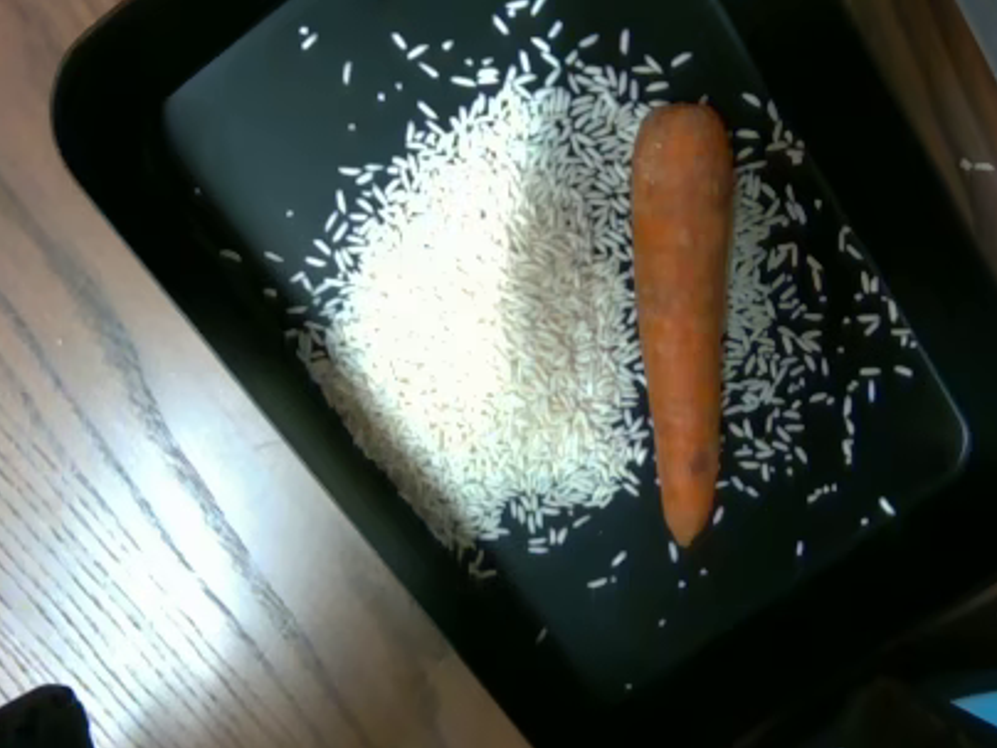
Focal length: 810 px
- Of the two sideways gaps around the black tray @ (206, 112), is the gap to the left border the smaller one?
- Yes.
- Which of the image's two halves, right or left, should you print if you want the orange carrot @ (684, 149) in the print?
- Right.
- Want the orange carrot @ (684, 149) farther from the image centre? Push it from which side, left or right?
- Left.
